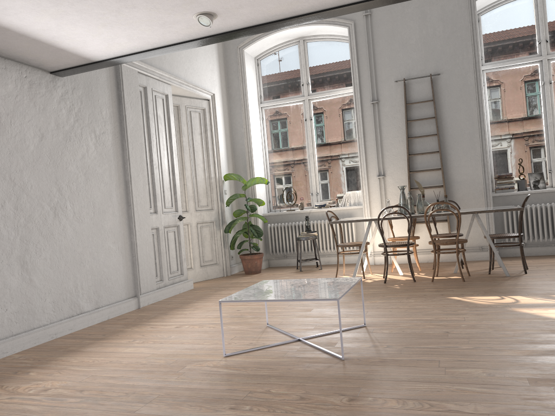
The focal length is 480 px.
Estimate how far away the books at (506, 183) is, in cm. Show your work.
Edge pixels: (496, 182), (514, 183)
True size ≈ 27.4 cm
Apparent size = √((514 - 496)² + (183 - 182)²) = 18 px
Distance from the camera = focal length × true size / apparent size = 480 × 27.4 / 18 = 730.7 cm
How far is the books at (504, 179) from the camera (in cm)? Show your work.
Edge pixels: (495, 179), (513, 178)
True size ≈ 27.3 cm
Apparent size = √((513 - 495)² + (179 - 178)²) = 18 px
Distance from the camera = focal length × true size / apparent size = 480 × 27.3 / 18 = 728.0 cm
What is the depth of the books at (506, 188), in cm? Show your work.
Edge pixels: (495, 189), (514, 189)
True size ≈ 29.2 cm
Apparent size = 514 - 495 = 19 px
Distance from the camera = focal length × true size / apparent size = 480 × 29.2 / 19 = 737.7 cm
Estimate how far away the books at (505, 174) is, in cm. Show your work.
Edge pixels: (496, 174), (512, 174)
True size ≈ 24.0 cm
Apparent size = 512 - 496 = 16 px
Distance from the camera = focal length × true size / apparent size = 480 × 24.0 / 16 = 720.0 cm
